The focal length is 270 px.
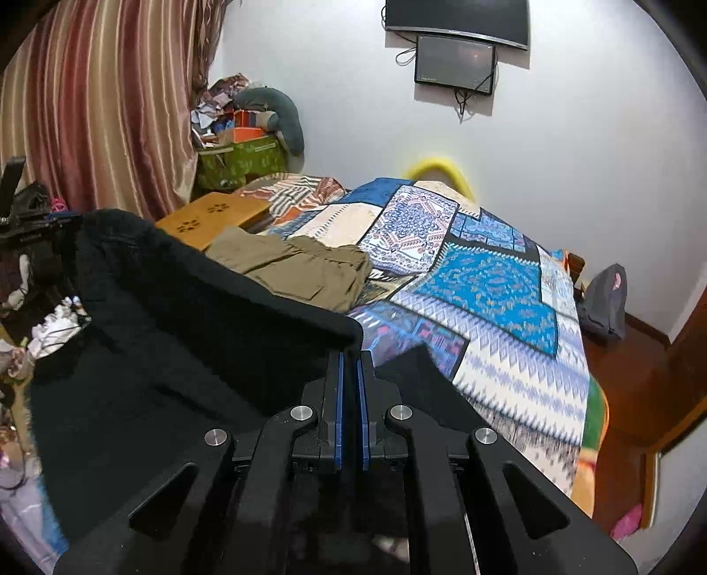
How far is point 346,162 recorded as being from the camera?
1.571 meters

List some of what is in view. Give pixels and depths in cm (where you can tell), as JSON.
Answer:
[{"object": "dark screen", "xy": [455, 60]}, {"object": "bed", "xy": [499, 283], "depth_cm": 42.8}]

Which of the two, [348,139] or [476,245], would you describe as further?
[348,139]

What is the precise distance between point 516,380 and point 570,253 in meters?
0.730

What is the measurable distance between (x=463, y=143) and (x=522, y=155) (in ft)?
1.082

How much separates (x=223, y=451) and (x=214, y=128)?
199.6 centimetres

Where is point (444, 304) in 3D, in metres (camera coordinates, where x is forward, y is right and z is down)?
(0.375, 0.141, 0.015)

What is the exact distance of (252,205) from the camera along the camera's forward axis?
0.858 metres

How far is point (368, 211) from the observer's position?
26.31 inches

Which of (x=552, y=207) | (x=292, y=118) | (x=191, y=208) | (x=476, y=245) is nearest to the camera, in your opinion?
(x=476, y=245)

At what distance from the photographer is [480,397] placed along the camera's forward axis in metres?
0.287

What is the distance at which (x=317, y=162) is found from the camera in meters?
1.653

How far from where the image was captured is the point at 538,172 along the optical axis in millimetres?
1060

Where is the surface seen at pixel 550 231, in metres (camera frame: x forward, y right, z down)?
(1.193, 1.148, -0.353)

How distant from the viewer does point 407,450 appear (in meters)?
0.063

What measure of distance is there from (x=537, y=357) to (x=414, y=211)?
44.6 cm

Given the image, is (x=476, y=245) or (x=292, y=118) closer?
(x=476, y=245)

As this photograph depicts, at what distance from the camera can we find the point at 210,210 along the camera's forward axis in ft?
2.729
